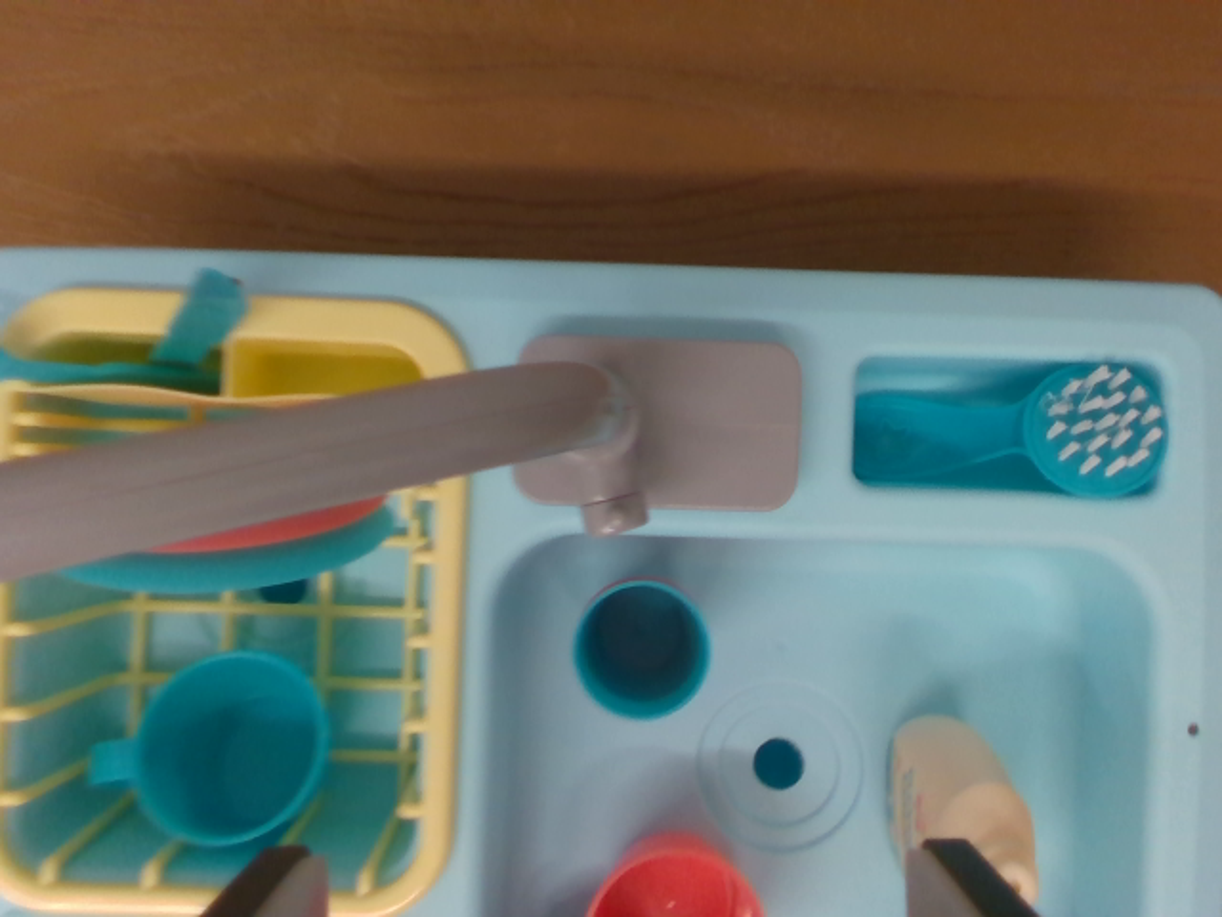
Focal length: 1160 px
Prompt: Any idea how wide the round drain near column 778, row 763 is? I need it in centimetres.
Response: 5.8 centimetres

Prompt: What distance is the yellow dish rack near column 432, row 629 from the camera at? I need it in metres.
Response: 0.344 metres

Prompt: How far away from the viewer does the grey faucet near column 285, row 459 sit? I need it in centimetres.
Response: 18.7 centimetres

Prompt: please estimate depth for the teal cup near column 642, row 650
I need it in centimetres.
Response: 40.2 centimetres

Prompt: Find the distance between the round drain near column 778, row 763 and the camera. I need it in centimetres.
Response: 41.4 centimetres

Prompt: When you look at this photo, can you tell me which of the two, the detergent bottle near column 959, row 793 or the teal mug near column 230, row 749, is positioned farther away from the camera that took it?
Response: the teal mug

